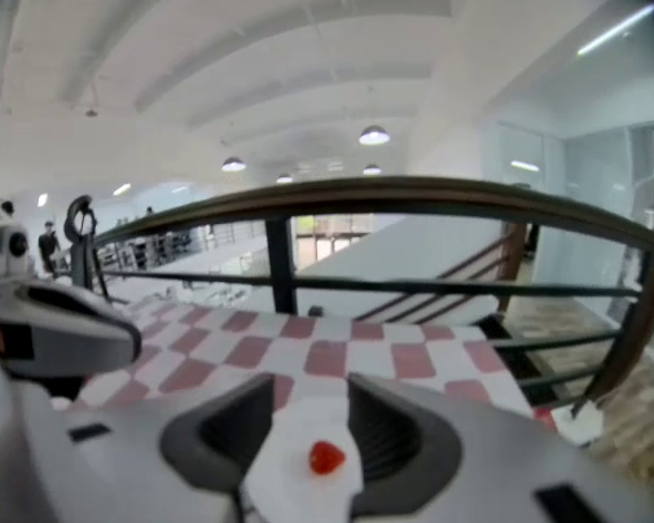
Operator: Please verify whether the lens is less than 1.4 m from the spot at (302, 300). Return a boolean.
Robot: False
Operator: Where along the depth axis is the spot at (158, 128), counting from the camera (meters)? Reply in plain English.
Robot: Looks like 3.36 m.
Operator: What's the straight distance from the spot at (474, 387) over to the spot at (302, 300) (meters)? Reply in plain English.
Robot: It's about 2.16 m.
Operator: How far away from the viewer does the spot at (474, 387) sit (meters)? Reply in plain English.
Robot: The camera is 0.21 m from the spot at (474, 387).
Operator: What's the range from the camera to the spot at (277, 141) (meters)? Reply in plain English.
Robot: Close to 5.27 m.
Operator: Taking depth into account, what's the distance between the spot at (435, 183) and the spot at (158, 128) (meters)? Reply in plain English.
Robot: roughly 6.17 m
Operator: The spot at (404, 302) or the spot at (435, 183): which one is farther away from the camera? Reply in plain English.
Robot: The spot at (404, 302) is further.
